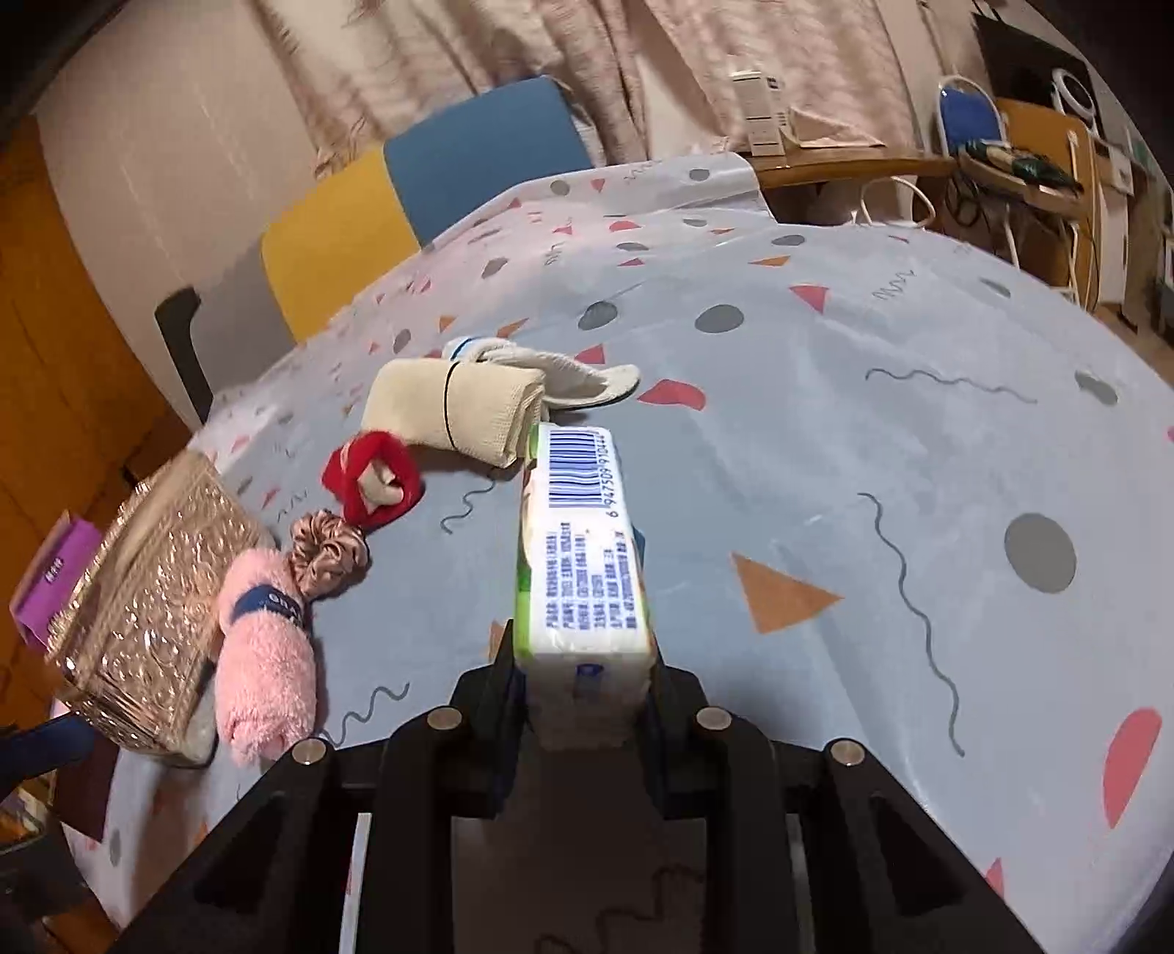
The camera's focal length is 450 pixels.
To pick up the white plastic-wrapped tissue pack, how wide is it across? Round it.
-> 1 in
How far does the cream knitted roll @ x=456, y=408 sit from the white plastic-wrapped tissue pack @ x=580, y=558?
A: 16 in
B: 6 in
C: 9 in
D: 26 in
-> B
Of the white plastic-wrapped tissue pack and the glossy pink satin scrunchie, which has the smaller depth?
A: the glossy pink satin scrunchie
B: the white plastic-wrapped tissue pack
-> B
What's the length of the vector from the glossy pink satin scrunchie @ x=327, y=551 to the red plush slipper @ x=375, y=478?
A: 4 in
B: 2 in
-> B
